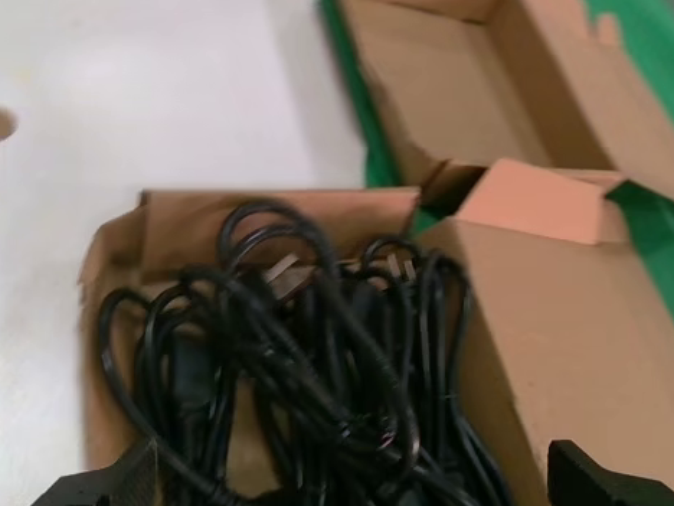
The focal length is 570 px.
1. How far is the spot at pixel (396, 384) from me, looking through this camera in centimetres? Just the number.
26.0
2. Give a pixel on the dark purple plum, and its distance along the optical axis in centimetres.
not visible
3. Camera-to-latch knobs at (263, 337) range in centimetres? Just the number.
latch knobs not visible
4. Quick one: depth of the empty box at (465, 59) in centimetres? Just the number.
54.7
